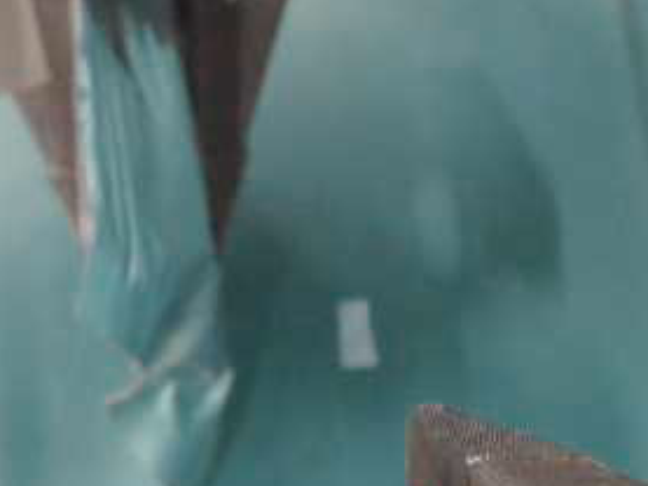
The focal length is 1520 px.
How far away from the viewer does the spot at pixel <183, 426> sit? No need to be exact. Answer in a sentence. The distance between the lens and the spot at pixel <183, 426> is 37 cm.
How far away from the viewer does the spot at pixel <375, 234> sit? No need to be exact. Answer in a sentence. The distance between the lens and the spot at pixel <375, 234> is 42 cm.
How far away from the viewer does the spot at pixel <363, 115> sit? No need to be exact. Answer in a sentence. The distance between the lens and the spot at pixel <363, 115> is 43 cm.
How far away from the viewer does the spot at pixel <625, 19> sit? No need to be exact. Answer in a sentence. The distance between the lens and the spot at pixel <625, 19> is 45 cm.
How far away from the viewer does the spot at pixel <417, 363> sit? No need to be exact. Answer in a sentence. The distance between the lens and the spot at pixel <417, 363> is 40 cm.
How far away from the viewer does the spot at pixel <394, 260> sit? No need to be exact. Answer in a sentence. The distance between the lens and the spot at pixel <394, 260> is 41 cm.
